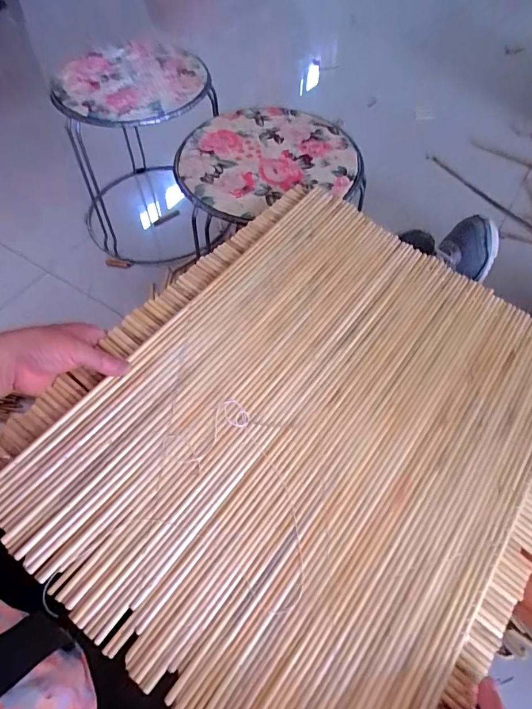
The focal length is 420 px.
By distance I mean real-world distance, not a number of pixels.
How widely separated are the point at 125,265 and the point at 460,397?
77.7 cm

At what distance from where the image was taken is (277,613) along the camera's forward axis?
364mm

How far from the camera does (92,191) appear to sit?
0.913 meters

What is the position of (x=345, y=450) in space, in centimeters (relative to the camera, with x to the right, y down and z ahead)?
(8.3, 10.0, 44.0)

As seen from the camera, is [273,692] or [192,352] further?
[192,352]

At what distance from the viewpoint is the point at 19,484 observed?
0.388m

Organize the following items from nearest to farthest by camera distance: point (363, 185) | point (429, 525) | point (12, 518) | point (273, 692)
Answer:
point (273, 692)
point (12, 518)
point (429, 525)
point (363, 185)

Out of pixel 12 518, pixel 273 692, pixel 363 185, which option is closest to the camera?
pixel 273 692

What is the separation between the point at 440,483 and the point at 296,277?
28.7cm

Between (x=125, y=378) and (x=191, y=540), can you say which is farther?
(x=125, y=378)

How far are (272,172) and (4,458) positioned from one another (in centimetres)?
51.6

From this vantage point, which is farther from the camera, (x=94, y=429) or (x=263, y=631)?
(x=94, y=429)

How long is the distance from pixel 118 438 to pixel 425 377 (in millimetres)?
342

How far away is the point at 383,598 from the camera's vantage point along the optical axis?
37.9 cm

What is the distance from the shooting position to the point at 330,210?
0.584 meters

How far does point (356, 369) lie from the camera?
48.2 centimetres

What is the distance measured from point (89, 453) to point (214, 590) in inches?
6.73

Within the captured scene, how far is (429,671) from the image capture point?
35.6 cm

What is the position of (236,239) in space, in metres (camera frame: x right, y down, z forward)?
(-0.038, -0.149, 0.547)

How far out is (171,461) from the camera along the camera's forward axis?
0.411m

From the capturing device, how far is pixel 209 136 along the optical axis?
2.287 ft

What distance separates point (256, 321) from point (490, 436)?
0.962 feet

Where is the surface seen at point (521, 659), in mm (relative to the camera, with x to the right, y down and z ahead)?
(347, 414, 574)
